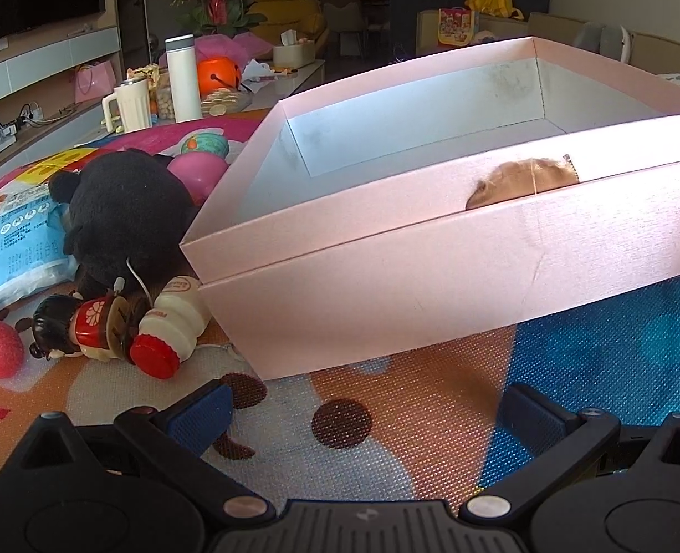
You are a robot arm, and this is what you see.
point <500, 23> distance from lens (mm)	1824
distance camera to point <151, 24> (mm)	2749
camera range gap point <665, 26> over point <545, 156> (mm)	837
